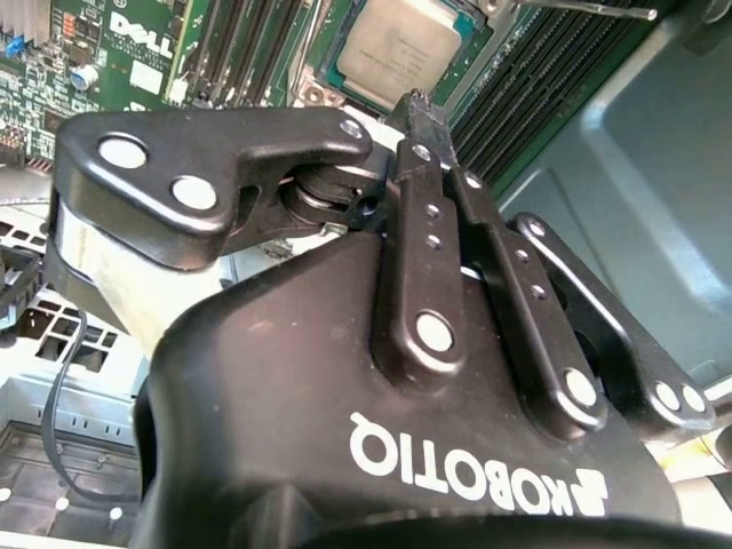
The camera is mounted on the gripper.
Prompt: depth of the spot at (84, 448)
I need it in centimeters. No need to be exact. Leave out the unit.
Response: 29

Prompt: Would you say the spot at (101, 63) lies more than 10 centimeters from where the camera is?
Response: yes

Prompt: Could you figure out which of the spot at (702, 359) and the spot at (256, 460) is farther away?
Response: spot at (702, 359)

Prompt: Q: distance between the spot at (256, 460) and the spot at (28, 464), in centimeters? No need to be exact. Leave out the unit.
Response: 31

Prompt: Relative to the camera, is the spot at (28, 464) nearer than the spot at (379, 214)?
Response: no

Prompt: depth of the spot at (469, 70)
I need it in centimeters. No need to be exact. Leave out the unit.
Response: 20

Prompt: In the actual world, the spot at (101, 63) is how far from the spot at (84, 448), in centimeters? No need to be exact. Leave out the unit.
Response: 23

